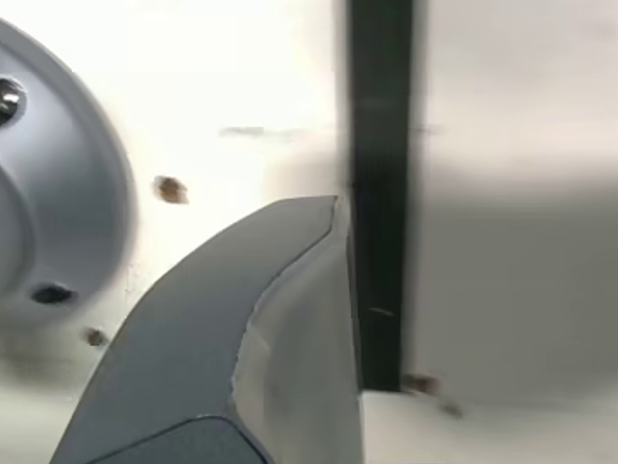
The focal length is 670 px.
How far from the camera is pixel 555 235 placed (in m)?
0.186

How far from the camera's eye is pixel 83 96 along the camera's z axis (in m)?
0.187

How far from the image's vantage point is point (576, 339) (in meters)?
0.201

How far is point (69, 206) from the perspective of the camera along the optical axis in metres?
0.190

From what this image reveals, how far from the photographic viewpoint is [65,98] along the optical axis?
18.1 cm

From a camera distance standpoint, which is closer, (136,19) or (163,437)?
(163,437)

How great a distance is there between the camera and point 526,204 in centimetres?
18.2

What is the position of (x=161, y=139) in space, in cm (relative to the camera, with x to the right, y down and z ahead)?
(-4.1, -2.6, 19.3)

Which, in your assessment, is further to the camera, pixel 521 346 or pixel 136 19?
pixel 521 346

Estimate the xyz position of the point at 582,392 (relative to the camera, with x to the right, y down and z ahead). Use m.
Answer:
(0.089, 0.052, 0.211)

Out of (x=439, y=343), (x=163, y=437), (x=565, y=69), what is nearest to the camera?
(x=163, y=437)

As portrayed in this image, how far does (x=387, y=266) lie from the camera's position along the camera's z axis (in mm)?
200

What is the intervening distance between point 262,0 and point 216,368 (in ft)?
0.373

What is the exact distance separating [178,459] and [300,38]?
0.125 metres

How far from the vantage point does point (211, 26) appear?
0.572 ft

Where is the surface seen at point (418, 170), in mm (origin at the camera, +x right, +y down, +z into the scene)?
(30, -17, 183)

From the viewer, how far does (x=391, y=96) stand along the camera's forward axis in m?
0.175

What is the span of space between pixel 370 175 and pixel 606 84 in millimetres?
65

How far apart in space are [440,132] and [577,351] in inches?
3.33

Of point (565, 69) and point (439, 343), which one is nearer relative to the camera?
point (565, 69)

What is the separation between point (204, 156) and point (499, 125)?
8.2 cm

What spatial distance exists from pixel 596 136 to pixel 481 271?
50mm

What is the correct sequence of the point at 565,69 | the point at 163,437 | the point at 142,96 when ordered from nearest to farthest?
the point at 163,437 → the point at 565,69 → the point at 142,96
